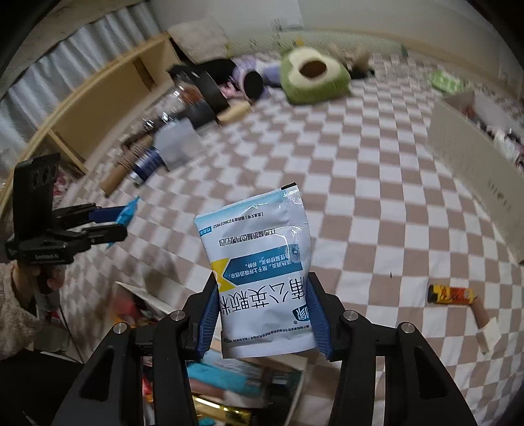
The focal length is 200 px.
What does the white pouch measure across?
Close to 2.0 inches.
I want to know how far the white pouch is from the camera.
4.3 inches from the camera.
